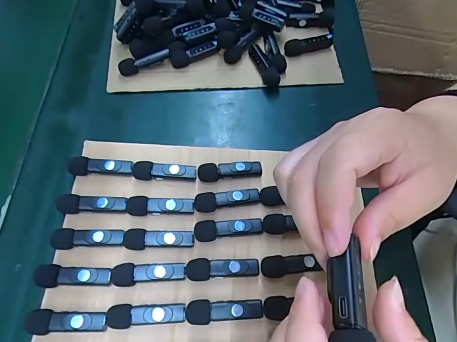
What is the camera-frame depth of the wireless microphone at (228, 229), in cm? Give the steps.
Edge pixels: (194, 232), (262, 223)
Physical span across the line of sight: about 6.6 cm
Span in pixels = sqrt((262 - 194)^2 + (232 - 223)^2) = 69 px
Focal length: about 340 px
Depth = focal length * physical span / span in pixels = 340 * 6.6 / 69 = 32.5 cm
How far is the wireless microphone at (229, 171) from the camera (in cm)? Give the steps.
Edge pixels: (197, 173), (262, 170)
Physical span across the line of sight: about 6.8 cm
Span in pixels = sqrt((262 - 197)^2 + (173 - 170)^2) = 65 px
Depth = focal length * physical span / span in pixels = 340 * 6.8 / 65 = 35.6 cm
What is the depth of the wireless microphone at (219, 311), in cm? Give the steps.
Edge pixels: (185, 312), (263, 312)
Physical span across the line of sight: about 6.7 cm
Span in pixels = 263 - 185 = 78 px
Depth = focal length * physical span / span in pixels = 340 * 6.7 / 78 = 29.2 cm
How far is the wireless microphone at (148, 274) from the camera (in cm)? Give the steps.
Edge pixels: (111, 275), (185, 275)
Physical span across the line of sight: about 6.7 cm
Span in pixels = 185 - 111 = 74 px
Depth = focal length * physical span / span in pixels = 340 * 6.7 / 74 = 30.8 cm
